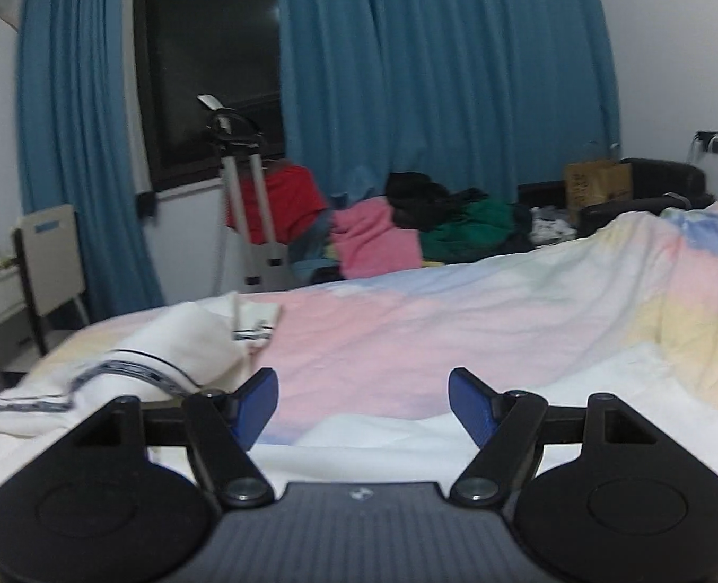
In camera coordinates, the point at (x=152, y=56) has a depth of 5.1 ft.
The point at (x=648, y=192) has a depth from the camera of 3.9 ft.
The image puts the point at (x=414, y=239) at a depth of 4.2 ft.
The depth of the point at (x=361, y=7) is 4.4 ft.
